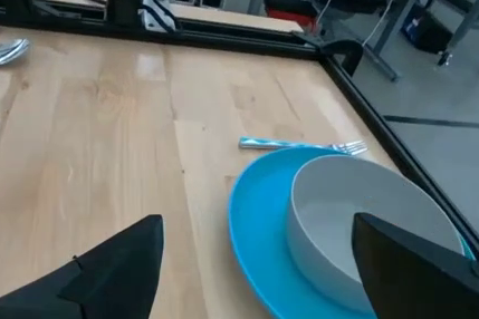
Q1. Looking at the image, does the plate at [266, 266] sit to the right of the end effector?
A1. yep

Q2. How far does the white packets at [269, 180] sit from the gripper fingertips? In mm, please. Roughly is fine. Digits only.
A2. can't see any white packets

